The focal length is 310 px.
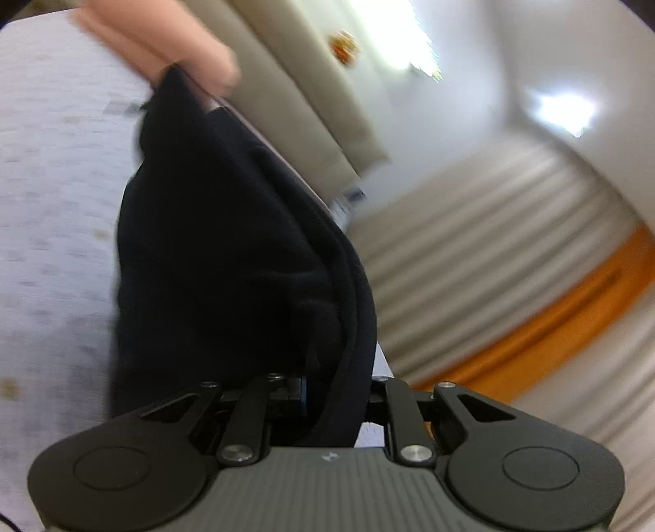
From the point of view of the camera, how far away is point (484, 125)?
200.0 cm

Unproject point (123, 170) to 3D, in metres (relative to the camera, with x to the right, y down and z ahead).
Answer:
(-0.327, -0.192, 0.384)

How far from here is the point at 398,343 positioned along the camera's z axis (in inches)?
73.37

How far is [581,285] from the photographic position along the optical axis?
1340mm

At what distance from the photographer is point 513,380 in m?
1.42

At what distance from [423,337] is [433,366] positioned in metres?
0.20

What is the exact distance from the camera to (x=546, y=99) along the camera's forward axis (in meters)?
1.46

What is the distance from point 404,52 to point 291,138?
3.043ft

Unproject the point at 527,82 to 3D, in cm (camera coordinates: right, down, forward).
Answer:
(149.5, -154.1, 151.0)

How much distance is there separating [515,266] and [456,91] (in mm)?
1293

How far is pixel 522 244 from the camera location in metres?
1.64

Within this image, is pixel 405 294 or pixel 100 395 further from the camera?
pixel 405 294

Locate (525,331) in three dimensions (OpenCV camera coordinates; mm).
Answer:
(1108, 236, 1446)

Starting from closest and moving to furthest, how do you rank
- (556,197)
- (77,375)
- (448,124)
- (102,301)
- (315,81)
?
(77,375) < (102,301) < (315,81) < (556,197) < (448,124)

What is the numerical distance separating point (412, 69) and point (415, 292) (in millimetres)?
1487

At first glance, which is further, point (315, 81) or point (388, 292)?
point (388, 292)

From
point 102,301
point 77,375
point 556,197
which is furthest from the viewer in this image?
point 556,197

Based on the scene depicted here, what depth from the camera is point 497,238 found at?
1753 millimetres

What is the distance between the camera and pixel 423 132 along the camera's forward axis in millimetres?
1978

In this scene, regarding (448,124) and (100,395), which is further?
(448,124)

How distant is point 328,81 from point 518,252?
1.50m

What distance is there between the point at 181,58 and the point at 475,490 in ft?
3.23

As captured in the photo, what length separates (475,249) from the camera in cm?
181.5
